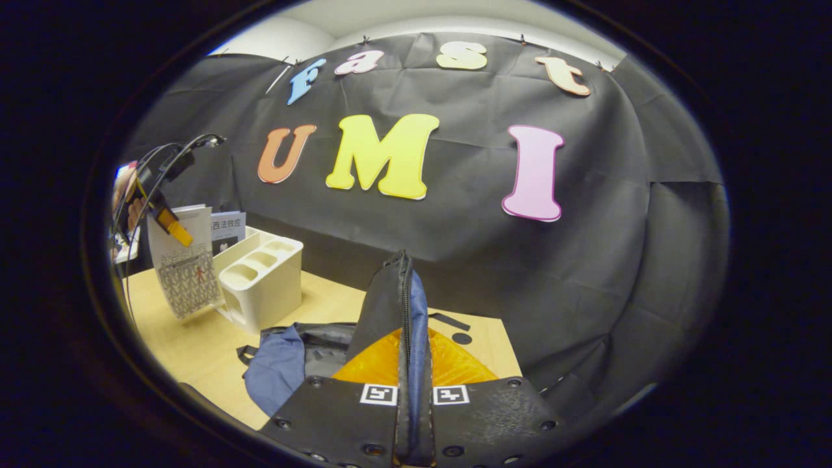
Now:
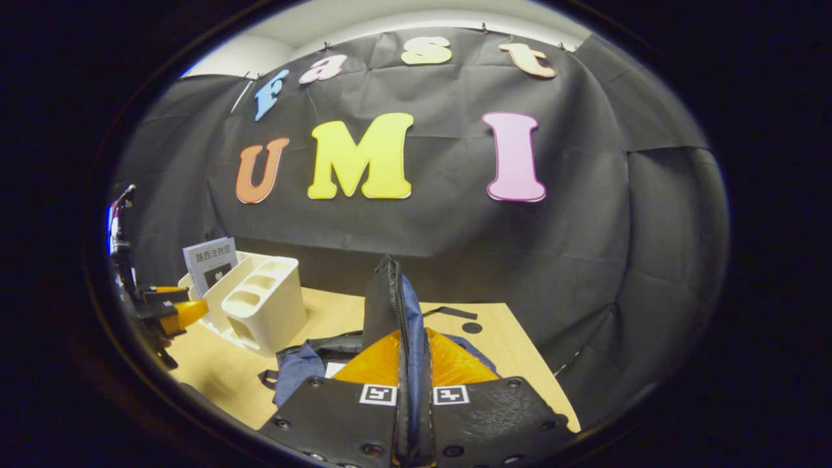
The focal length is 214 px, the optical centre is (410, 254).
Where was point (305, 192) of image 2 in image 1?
[323, 180]
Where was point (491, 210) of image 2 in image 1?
[502, 224]
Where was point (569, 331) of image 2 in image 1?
[557, 357]
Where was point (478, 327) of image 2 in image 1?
[468, 339]
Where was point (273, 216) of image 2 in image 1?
[289, 198]
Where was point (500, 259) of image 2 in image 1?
[502, 273]
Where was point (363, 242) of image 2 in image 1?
[370, 237]
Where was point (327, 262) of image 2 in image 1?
[331, 251]
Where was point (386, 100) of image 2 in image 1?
[415, 100]
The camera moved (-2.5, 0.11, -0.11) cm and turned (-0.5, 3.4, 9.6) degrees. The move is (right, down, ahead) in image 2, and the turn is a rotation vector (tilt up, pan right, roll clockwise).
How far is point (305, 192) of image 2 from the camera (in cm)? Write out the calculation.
Same point in image 1: (323, 180)
Lens distortion: too large to triangulate
Depth ≈ 61.7 cm
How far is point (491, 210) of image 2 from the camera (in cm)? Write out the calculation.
Same point in image 1: (502, 224)
Lens distortion: too large to triangulate
Depth ≈ 51.8 cm
